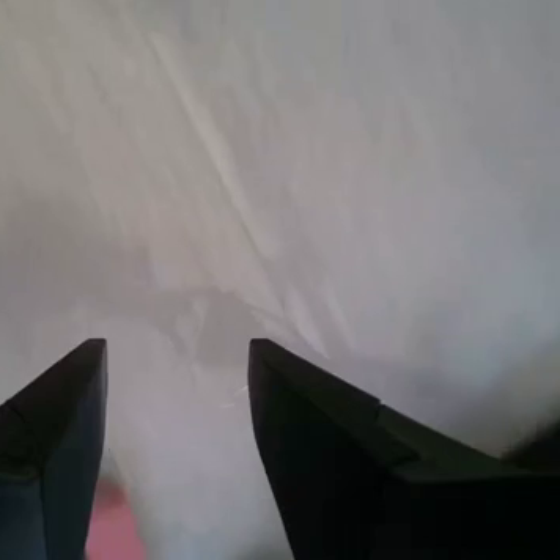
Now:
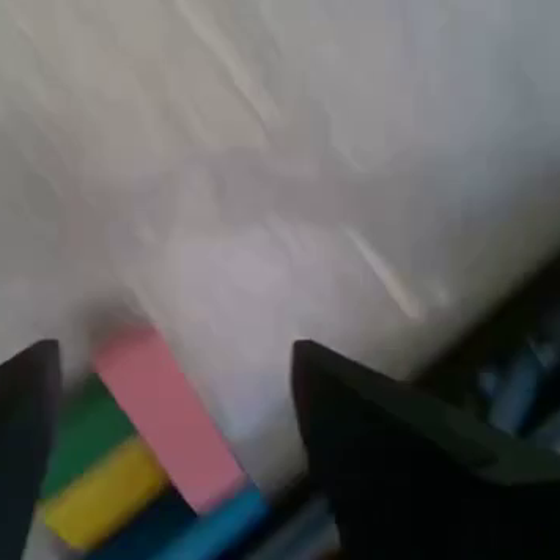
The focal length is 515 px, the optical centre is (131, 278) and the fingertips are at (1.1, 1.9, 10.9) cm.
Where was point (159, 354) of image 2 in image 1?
[127, 525]
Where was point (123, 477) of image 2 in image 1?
out of view
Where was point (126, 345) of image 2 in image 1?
[101, 507]
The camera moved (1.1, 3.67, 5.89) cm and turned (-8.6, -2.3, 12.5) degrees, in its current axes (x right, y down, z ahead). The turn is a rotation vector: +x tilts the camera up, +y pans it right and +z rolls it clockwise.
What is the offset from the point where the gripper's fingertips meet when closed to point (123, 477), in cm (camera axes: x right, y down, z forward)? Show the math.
Same point in image 1: out of view, so can't triangulate
Depth by eye ≈ 20.9 cm
Right of the camera = (x − centre x) × depth ÷ focal length = (123 − 131) × 20.9 ÷ 515 = -0.3 cm
Down from the camera = (y − centre y) × depth ÷ focal length = (477 − 278) × 20.9 ÷ 515 = 8.1 cm
From the fingertips = (right, down, depth) − fingertips = (-0.3, 8.1, 20.9) − (1.1, 1.9, 10.9) = (-1.4, 6.2, 10.0) cm
If I closed now, would that point be between the fingertips? no
